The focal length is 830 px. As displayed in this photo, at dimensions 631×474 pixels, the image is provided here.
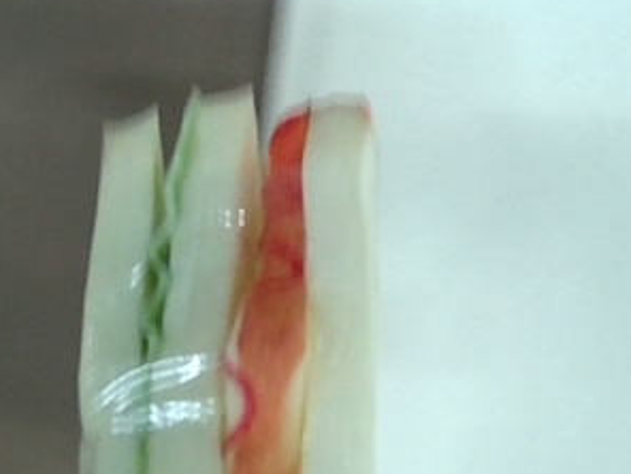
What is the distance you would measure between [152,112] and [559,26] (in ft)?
0.43

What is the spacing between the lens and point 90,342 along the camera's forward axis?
128 millimetres

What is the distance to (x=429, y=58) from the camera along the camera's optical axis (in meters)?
0.26

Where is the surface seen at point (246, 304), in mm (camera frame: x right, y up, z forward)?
(-10, -10, 123)

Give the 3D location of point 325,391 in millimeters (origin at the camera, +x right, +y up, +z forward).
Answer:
(2, -22, 121)

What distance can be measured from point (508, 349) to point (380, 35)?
0.12 meters

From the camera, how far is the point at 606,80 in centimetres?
26.3

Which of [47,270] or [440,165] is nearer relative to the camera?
[440,165]

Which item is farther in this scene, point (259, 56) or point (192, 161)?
point (259, 56)

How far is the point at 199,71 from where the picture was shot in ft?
0.89

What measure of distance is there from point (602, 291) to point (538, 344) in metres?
0.03

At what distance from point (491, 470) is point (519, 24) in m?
0.16

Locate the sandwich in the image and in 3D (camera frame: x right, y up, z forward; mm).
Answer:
(227, 419), at (-12, -26, 118)

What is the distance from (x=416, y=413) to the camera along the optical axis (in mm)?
303

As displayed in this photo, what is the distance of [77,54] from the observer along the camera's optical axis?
0.893 feet

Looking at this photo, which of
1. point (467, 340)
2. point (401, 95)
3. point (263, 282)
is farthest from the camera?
point (467, 340)

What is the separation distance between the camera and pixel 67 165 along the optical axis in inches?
11.19

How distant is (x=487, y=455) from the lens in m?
0.31
